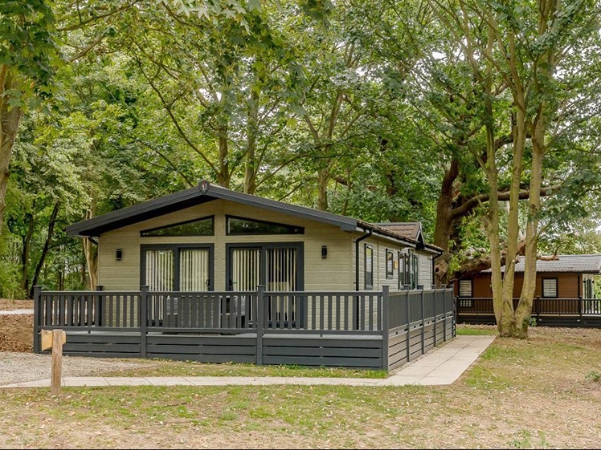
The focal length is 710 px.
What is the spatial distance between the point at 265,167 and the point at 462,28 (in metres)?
8.65

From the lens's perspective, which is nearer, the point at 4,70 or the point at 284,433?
the point at 284,433

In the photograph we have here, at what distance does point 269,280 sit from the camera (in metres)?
14.2

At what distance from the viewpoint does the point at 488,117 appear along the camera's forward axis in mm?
19460

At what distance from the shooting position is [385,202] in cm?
2438

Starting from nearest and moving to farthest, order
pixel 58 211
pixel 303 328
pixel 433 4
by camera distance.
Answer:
pixel 303 328
pixel 433 4
pixel 58 211

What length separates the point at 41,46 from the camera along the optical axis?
8.18 metres

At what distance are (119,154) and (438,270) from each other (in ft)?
39.9

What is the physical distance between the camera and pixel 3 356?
12787 millimetres

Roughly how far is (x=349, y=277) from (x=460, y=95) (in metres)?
8.19

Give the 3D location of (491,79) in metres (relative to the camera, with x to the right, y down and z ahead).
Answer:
(5.44, -4.17, 20.14)

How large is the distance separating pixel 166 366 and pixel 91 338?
2265 millimetres

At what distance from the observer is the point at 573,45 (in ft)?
55.9

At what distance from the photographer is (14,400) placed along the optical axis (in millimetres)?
8367

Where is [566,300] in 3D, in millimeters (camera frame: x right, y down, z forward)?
(10851, 3087, 28773)

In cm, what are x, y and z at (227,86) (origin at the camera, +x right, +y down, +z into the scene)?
(-96, -184, 949)

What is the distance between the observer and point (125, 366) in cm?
1191

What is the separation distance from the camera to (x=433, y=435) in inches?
276

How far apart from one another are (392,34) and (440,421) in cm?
1368

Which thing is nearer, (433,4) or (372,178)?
(433,4)

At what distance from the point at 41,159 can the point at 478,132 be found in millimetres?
15447

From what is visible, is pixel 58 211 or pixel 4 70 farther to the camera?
pixel 58 211

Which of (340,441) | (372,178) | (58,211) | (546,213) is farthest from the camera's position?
(58,211)
